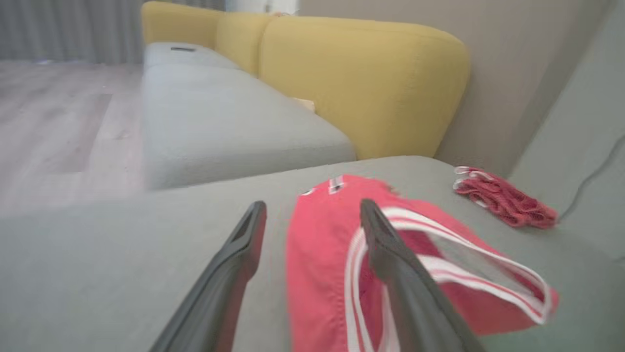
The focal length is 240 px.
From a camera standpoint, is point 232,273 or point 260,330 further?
point 260,330

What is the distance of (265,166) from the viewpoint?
0.59 metres

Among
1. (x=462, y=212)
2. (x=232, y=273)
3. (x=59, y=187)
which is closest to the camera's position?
(x=232, y=273)

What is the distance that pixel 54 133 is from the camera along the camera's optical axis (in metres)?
1.14

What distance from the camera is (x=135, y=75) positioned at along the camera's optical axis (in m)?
2.38

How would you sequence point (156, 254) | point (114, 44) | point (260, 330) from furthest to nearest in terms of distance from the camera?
point (114, 44) → point (156, 254) → point (260, 330)

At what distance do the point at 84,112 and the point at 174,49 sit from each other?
697 mm

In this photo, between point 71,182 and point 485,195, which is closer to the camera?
point 485,195

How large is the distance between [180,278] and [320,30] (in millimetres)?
1044

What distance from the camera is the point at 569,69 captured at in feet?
2.12

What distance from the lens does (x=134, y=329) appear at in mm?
175

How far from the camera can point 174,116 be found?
2.073 ft

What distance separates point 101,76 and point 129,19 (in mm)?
1010

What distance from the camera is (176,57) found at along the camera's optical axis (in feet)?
4.51

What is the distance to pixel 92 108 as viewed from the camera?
1485 millimetres

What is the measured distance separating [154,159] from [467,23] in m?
1.00

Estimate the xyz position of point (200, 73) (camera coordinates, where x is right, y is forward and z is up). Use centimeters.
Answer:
(-50.3, 105.6, 50.5)

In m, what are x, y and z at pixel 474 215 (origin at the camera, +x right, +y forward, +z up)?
(0.280, 0.406, -0.051)

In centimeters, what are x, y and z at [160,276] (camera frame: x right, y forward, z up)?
(-14.1, 21.6, -8.3)

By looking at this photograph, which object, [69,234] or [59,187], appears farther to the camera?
[59,187]

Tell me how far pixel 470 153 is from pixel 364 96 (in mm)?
417

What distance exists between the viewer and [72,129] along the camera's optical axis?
3.977ft

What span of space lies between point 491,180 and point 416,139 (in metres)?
0.38
